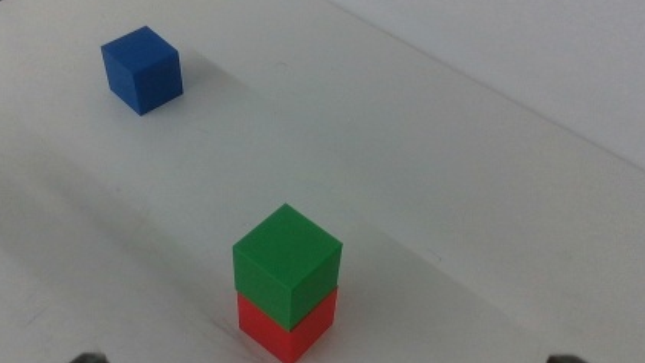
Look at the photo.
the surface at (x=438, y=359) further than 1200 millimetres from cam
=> nope
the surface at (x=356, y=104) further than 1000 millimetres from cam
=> nope
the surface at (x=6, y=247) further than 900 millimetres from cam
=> nope
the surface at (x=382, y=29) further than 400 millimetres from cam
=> yep
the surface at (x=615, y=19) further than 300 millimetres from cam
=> yep
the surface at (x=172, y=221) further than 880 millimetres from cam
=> nope
